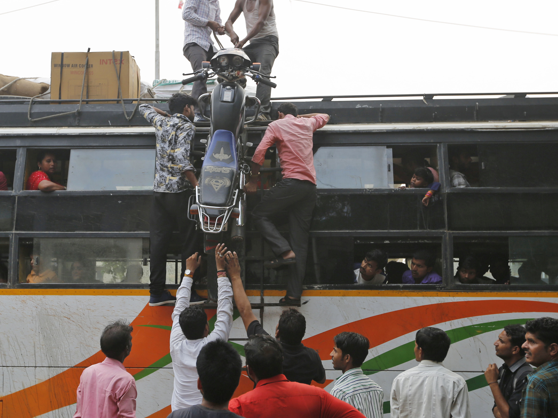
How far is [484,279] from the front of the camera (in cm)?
552

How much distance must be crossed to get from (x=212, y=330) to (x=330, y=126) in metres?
2.24

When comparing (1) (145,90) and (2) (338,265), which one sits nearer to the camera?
(2) (338,265)

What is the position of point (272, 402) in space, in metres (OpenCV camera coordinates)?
(-0.03, 0.96, 3.04)

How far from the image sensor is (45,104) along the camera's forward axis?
6210mm

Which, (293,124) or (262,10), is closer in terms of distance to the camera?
(293,124)

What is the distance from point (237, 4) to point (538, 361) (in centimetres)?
504

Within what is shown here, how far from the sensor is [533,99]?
19.8ft

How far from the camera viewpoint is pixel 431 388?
12.7 feet

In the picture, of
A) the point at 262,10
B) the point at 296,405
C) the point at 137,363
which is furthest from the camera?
the point at 262,10

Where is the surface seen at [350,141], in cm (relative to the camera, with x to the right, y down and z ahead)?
(66, -63, 583)

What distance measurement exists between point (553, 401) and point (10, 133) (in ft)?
16.9

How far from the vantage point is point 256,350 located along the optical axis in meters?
3.13

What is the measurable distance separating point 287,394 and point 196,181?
8.55 feet

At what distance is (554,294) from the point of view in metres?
5.45

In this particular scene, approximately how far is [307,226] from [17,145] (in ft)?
9.53

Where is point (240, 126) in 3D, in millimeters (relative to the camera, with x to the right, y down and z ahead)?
(-335, -721, 5399)

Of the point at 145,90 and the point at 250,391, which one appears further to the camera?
the point at 145,90

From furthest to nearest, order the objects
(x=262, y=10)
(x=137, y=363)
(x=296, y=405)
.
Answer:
(x=262, y=10) > (x=137, y=363) > (x=296, y=405)

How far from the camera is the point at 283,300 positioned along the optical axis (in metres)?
5.39

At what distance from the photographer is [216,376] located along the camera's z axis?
275cm

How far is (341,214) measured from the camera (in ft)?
18.4

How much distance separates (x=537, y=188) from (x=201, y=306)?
316cm
